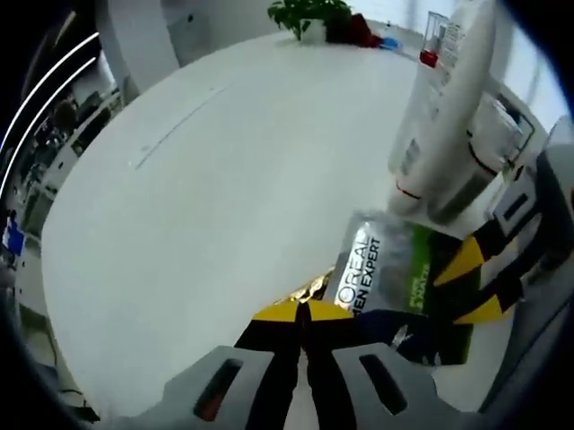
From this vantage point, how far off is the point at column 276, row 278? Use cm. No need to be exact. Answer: Roughly 14 cm from the viewpoint.
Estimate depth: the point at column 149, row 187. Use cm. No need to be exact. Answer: The point at column 149, row 187 sits about 20 cm away.
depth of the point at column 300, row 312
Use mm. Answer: About 95 mm.
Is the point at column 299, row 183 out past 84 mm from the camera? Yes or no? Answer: Yes
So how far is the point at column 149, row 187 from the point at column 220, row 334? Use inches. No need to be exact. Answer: Around 8 in.
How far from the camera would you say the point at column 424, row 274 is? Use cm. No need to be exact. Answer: Looks like 12 cm.
